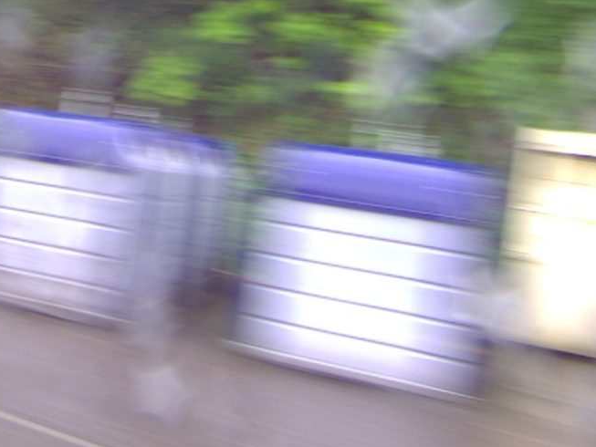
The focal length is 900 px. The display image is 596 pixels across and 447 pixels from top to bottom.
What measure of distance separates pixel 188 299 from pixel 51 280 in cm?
198

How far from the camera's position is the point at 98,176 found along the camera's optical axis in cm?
723

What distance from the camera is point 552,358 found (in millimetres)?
9725

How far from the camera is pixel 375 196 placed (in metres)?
6.91

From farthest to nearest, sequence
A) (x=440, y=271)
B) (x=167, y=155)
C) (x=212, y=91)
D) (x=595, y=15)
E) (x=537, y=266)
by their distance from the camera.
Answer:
(x=212, y=91) > (x=595, y=15) > (x=537, y=266) > (x=167, y=155) > (x=440, y=271)

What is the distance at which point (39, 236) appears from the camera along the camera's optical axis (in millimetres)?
7333

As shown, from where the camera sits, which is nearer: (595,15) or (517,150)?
(595,15)

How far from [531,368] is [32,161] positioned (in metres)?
4.94

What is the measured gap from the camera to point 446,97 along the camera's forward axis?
49.6ft

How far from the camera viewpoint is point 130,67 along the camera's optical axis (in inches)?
734

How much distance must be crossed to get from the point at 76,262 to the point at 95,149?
0.92 m

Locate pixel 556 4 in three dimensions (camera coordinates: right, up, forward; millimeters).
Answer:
(3012, 2541, 11349)

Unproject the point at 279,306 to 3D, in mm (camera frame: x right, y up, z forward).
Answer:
(-159, -604, 6983)

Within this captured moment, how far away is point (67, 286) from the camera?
7.21m

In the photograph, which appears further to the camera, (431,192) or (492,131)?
(492,131)

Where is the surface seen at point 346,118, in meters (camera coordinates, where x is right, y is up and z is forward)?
(0.75, 1.66, 15.07)

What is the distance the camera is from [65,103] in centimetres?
1612

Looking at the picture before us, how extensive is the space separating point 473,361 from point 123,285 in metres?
2.93

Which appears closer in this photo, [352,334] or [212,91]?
[352,334]

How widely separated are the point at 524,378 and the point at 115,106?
8.99m

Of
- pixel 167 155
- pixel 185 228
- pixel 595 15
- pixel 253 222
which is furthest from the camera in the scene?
pixel 253 222

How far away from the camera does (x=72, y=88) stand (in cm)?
1738

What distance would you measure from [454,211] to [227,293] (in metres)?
4.15
